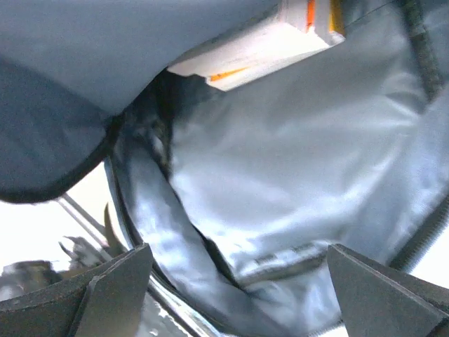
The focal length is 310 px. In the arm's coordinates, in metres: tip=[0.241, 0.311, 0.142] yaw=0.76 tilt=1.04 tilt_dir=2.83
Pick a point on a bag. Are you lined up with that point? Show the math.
Bag: at (287, 166)
Going straight down, the gripper lands at: (324, 234)
Offset right in the image ≈ -0.029 m
Offset up in the image ≈ 0.052 m
Image right, in the arm's axes = (cos(yaw), sin(yaw)) = (cos(0.76), sin(0.76)) = (0.725, 0.689)
Image up, in the arm's axes = (-sin(yaw), cos(yaw)) = (-0.689, 0.725)
Move = offset right * image right + offset up * image up = -0.029 * (0.725, 0.689) + 0.052 * (-0.689, 0.725) = (-0.057, 0.018) m
Goal = tip + move = (0.241, 0.311) + (-0.057, 0.018) = (0.184, 0.329) m
Distance to move = sqrt((-0.057)^2 + 0.018^2) = 0.060 m
Lined up (within 0.02 m)? 0.060 >= 0.02, so no
